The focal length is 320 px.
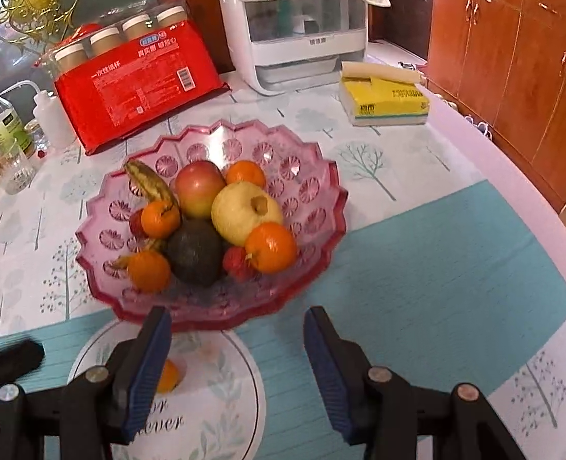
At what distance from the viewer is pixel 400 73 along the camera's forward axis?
1.458 feet

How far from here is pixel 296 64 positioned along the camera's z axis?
0.516 meters

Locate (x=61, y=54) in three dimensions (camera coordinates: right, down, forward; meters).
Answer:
(-0.360, -0.303, 0.371)

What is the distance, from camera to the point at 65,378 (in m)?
0.244

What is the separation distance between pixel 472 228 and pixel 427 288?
11.5 centimetres

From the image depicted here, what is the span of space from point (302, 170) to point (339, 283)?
5.09 inches

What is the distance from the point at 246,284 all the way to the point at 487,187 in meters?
0.367

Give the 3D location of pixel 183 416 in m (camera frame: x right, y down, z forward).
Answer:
(-0.082, 0.165, 0.232)

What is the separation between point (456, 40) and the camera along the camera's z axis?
1538 millimetres

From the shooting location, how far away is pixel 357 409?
70mm

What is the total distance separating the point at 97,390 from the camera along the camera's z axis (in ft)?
0.207

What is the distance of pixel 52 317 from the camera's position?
288 millimetres

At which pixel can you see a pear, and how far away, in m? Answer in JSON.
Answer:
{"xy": [244, 209], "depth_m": 0.290}

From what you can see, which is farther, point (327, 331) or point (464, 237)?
point (464, 237)

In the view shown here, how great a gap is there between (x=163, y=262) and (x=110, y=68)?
381 millimetres

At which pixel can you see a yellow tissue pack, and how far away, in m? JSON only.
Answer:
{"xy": [383, 101], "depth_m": 0.442}

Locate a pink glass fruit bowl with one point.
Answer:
(316, 191)

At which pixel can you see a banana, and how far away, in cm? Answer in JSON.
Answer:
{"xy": [149, 181], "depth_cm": 33.2}

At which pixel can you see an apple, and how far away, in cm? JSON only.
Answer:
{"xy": [200, 188], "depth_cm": 32.3}

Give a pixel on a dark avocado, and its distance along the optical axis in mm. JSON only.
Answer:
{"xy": [195, 258], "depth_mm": 277}

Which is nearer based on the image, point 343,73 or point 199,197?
point 199,197

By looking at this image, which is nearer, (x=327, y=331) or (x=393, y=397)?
(x=393, y=397)

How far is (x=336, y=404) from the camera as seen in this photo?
3.07 inches
